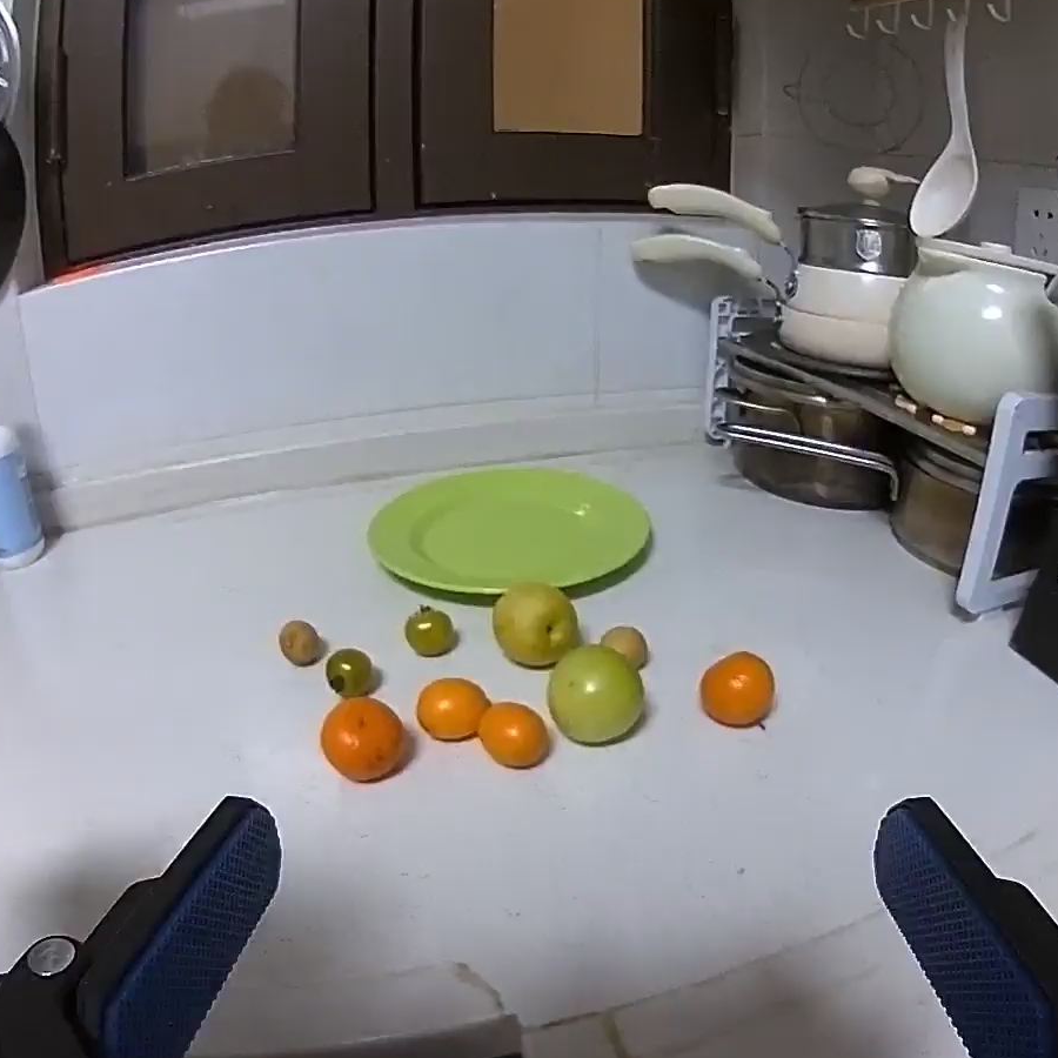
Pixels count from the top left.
If a reach ended at the green apple at <595, 694> instead of the largest, which way must the arm go to fix it, left or right?
left
To slide the yellow-green apple at <536, 623> away from the largest, which way do I push it, left or right, from the camera's view?
right
